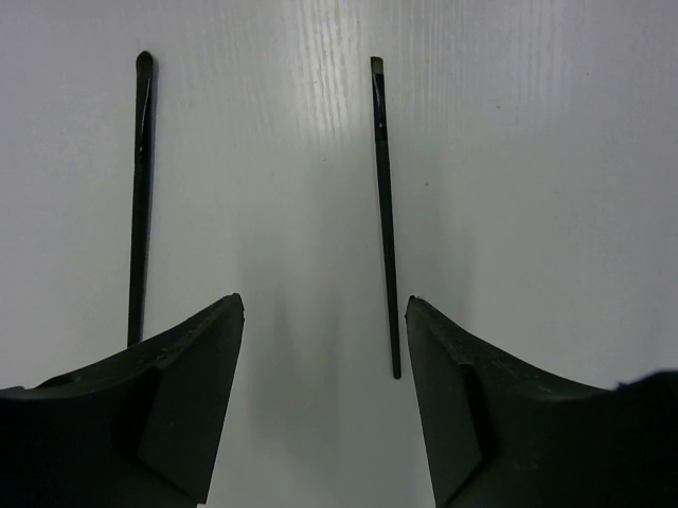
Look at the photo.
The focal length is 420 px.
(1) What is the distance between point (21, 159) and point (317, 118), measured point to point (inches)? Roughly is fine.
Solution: 6 inches
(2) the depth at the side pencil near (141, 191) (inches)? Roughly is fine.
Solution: 8 inches
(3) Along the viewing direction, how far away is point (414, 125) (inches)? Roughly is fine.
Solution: 8 inches
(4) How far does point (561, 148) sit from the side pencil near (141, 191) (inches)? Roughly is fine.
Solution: 8 inches
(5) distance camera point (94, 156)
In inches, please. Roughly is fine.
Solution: 8 inches
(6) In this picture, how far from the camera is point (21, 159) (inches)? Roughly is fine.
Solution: 8 inches
